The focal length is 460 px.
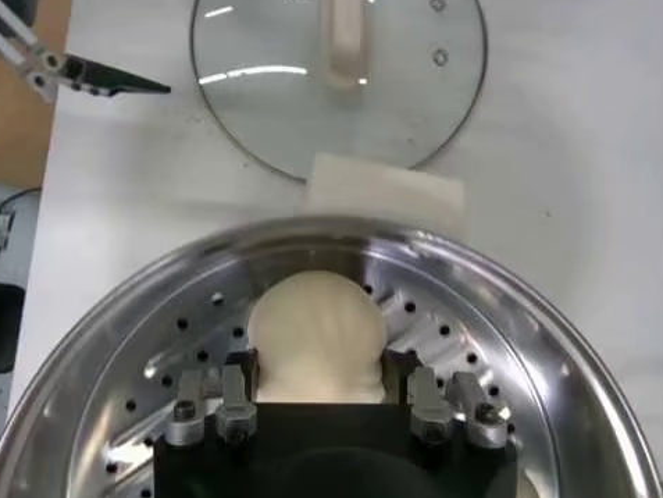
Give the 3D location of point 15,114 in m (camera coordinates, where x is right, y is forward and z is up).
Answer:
(-0.827, 1.146, 0.352)

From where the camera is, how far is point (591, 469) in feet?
0.72

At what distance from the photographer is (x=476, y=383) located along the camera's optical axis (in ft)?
0.58

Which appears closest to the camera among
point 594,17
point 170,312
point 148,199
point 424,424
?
point 424,424

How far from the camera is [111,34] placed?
43.5 centimetres

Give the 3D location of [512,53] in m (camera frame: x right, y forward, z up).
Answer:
(0.173, 0.459, 0.188)

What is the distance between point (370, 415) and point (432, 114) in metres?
0.34

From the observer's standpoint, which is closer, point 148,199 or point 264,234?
point 264,234

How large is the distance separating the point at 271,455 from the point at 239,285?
0.14 meters

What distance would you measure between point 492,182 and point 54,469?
1.328ft

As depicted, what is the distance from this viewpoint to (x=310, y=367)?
0.23m

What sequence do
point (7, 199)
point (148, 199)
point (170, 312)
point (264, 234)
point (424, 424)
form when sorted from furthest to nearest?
point (7, 199)
point (148, 199)
point (170, 312)
point (264, 234)
point (424, 424)

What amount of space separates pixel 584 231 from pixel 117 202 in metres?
0.44

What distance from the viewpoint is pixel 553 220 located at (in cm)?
44.5

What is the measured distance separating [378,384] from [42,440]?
16.6cm

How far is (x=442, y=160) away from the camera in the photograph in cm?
44.0

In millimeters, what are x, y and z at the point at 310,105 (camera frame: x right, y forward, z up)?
(-20, 433, 134)

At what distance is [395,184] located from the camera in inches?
9.10

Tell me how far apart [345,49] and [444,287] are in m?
0.23

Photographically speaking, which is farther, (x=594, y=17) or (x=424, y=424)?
(x=594, y=17)

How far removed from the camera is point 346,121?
0.43m

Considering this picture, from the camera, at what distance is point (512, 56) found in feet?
1.50

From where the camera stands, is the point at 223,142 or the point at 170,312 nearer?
the point at 170,312
